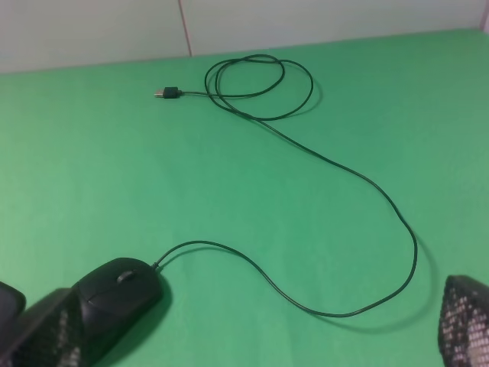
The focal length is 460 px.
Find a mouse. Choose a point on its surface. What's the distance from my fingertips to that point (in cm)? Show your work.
Where the fingertips would meet: pixel (260, 305), depth ≈ 12.0 cm
Mouse: pixel (116, 293), depth ≈ 38.3 cm
Ahead = object depth - fingertip depth = 38.3 - 12.0 = 26.3 cm
Right of the fingertips ≈ -10.9 cm
Down from the fingertips ≈ 5.8 cm
Distance = √(ahead² + right² + down²) = √(26.3² + (-10.9)² + 5.8²) = 29.1 cm
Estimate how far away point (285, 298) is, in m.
0.397
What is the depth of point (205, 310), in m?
0.397
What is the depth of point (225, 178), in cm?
50.3
